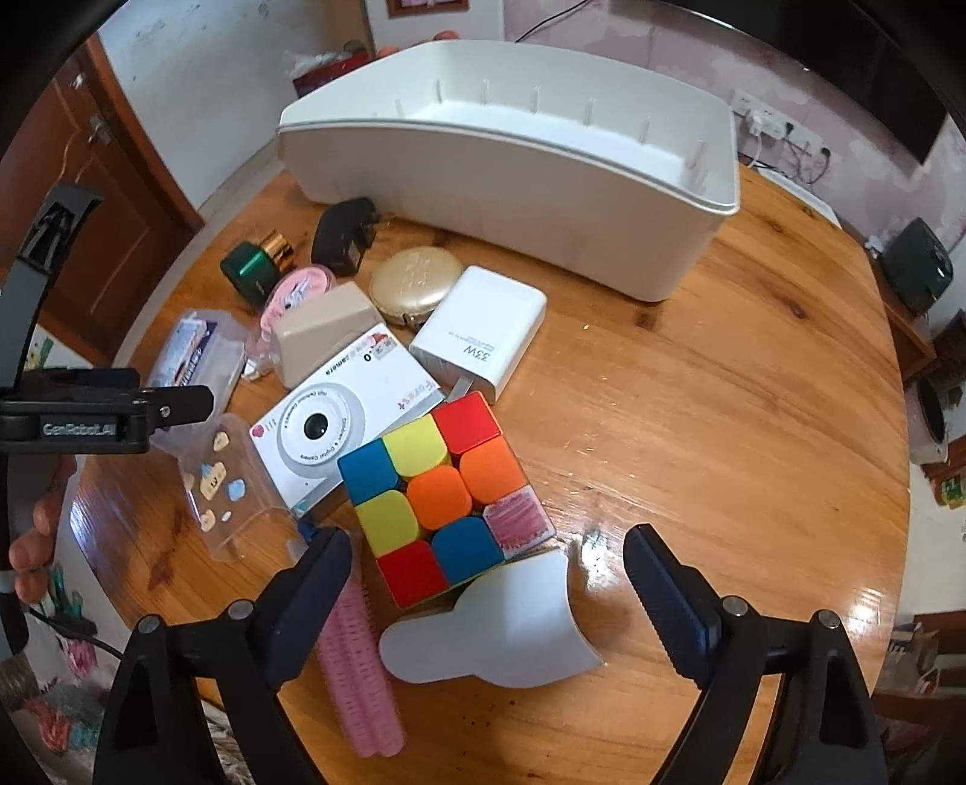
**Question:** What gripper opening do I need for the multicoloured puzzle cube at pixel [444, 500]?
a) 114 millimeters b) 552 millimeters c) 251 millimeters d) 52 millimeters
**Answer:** d) 52 millimeters

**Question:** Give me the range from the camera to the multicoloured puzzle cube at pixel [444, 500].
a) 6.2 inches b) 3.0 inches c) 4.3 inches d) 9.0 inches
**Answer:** c) 4.3 inches

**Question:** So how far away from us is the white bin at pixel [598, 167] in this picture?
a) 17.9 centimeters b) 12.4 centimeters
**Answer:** b) 12.4 centimeters

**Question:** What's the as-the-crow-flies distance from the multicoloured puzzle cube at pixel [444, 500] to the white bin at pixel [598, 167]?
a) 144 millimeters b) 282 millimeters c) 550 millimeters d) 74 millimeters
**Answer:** a) 144 millimeters

